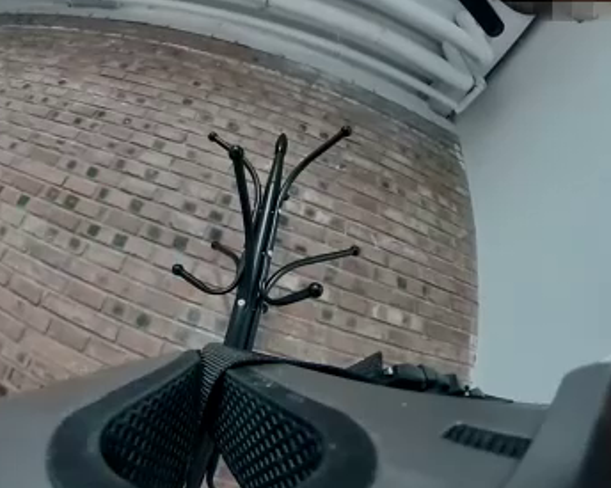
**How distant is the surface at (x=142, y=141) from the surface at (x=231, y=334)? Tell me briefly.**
approx 0.708 metres

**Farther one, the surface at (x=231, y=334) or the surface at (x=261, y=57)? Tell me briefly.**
the surface at (x=261, y=57)

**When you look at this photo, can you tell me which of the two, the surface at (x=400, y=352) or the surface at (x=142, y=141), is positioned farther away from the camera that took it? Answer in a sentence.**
The surface at (x=400, y=352) is the more distant one.

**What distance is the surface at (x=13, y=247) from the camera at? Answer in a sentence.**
It's 0.452 metres away.

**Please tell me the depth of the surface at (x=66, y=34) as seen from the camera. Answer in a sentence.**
It's about 0.726 metres away.

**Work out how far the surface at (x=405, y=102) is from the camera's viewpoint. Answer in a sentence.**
That's 1.388 metres.

